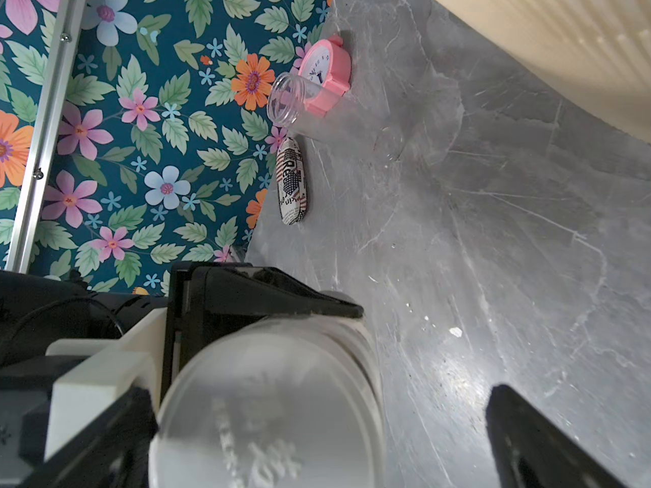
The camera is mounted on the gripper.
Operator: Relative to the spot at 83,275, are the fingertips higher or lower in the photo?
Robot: Lower.
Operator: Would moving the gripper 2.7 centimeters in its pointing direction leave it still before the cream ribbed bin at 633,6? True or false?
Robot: True.
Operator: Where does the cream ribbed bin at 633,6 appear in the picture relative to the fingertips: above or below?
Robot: Above.
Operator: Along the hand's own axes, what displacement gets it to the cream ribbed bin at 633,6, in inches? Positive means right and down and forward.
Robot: [3.7, -3.7, 2.0]
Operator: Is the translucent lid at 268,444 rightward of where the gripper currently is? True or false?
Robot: False.
